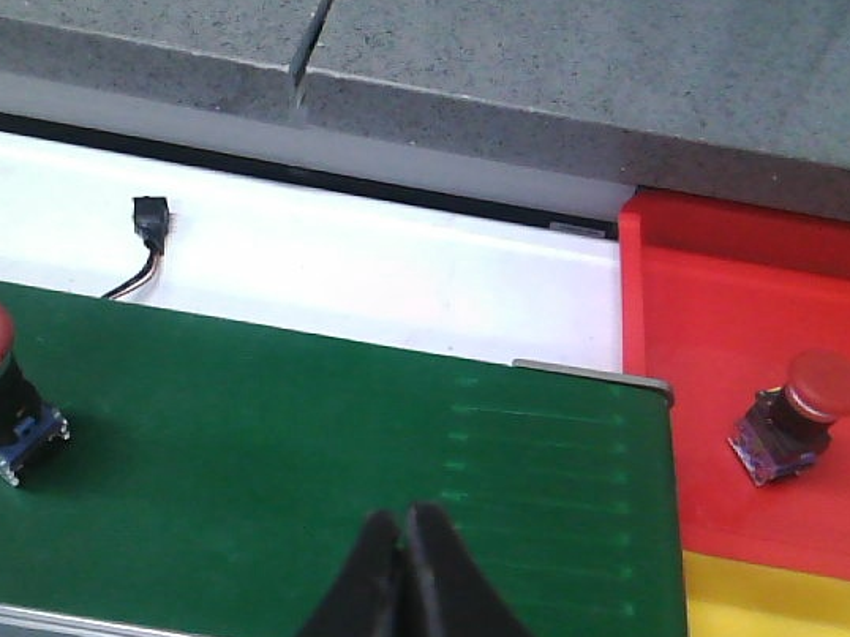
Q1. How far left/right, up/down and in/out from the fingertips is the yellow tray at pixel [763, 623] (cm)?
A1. 17.2 cm right, 18.4 cm down, 21.5 cm forward

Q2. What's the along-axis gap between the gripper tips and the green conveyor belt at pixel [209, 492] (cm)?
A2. 18.7 cm

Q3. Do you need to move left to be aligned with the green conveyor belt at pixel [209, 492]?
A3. yes

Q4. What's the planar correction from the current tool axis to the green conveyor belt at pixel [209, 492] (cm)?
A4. 8.4 cm left, 9.6 cm down

